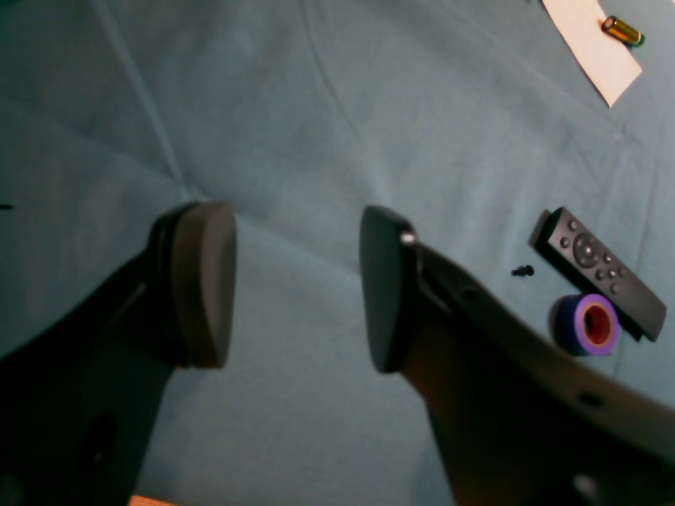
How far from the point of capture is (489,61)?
1.140 feet

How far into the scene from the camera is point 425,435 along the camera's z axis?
285mm

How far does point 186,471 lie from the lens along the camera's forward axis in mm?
210

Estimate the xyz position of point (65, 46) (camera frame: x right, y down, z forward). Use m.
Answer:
(-0.154, -0.117, 0.201)

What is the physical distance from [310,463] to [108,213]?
0.196 metres

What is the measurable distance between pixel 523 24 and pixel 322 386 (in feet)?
1.201

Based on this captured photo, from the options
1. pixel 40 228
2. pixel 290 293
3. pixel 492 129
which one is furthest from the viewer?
pixel 492 129

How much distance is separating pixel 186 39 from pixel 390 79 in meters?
0.150

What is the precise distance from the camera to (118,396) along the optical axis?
6.8 cm

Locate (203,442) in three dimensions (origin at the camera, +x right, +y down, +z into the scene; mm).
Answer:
(-78, 110, 216)

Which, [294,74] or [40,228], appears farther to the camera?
[294,74]

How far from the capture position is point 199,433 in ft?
0.706

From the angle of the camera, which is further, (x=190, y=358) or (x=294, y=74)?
(x=294, y=74)

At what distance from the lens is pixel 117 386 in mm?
67

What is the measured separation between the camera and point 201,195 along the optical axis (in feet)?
0.750

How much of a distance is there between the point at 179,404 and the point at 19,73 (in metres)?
0.203

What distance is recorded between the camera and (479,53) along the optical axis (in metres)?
0.343

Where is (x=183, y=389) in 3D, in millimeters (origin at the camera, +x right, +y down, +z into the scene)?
(-89, 79, 213)

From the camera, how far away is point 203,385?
219 millimetres

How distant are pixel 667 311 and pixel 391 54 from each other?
1.249 feet

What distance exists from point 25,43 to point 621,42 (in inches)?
21.29

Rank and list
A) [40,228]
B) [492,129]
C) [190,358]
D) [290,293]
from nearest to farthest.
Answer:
[190,358] < [40,228] < [290,293] < [492,129]

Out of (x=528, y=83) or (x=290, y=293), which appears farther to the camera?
(x=528, y=83)
